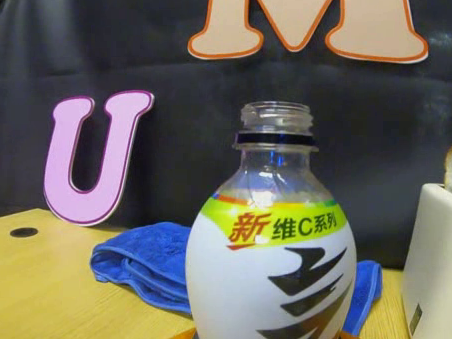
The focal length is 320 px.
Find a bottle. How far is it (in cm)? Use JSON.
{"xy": [268, 244], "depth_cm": 9.0}
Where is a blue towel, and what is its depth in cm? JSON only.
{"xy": [139, 259], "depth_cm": 36.8}
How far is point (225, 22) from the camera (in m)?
0.450
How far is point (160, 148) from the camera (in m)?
0.536
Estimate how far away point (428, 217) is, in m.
0.318
